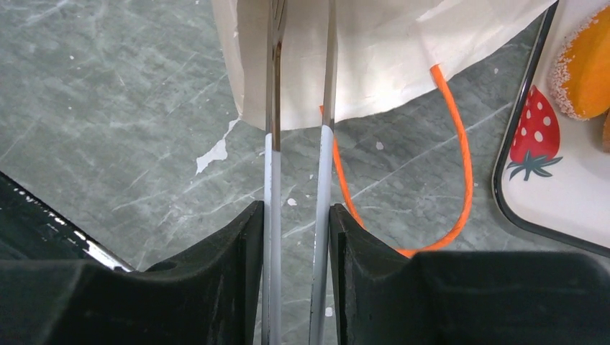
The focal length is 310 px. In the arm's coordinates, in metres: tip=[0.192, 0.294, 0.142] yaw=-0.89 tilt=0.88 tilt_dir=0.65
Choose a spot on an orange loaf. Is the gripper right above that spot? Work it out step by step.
Orange loaf: at (581, 68)
Where the gripper would land: (300, 193)
Error right in the picture: about 0.223 m
Error up in the picture: about 0.100 m
Picture right, in the arm's axes = (cos(yaw), sin(yaw)) = (cos(-0.89), sin(-0.89)) = (0.629, -0.777)
Picture up, in the arm's axes = (-sin(yaw), cos(yaw)) = (0.777, 0.629)
Move = error right * picture right + error up * picture up = 0.223 * (0.629, -0.777) + 0.100 * (0.777, 0.629) = (0.218, -0.110) m
Goal = tip + move = (0.192, 0.294) + (0.218, -0.110) = (0.410, 0.184) m
Distance to move = sqrt(0.218^2 + (-0.110)^2) = 0.244 m
Lined up (within 0.02 m)? 0.244 >= 0.02, so no
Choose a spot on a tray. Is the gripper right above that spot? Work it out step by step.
Tray: at (552, 172)
Where the gripper would land: (300, 193)
Error right in the picture: about 0.235 m
Error up in the picture: about 0.018 m
Picture right, in the arm's axes = (cos(yaw), sin(yaw)) = (cos(-0.89), sin(-0.89)) = (0.629, -0.777)
Picture up, in the arm's axes = (-sin(yaw), cos(yaw)) = (0.777, 0.629)
Move = error right * picture right + error up * picture up = 0.235 * (0.629, -0.777) + 0.018 * (0.777, 0.629) = (0.162, -0.171) m
Goal = tip + move = (0.192, 0.294) + (0.162, -0.171) = (0.354, 0.123) m
Distance to move = sqrt(0.162^2 + (-0.171)^2) = 0.236 m
Lined up (within 0.02 m)? 0.236 >= 0.02, so no
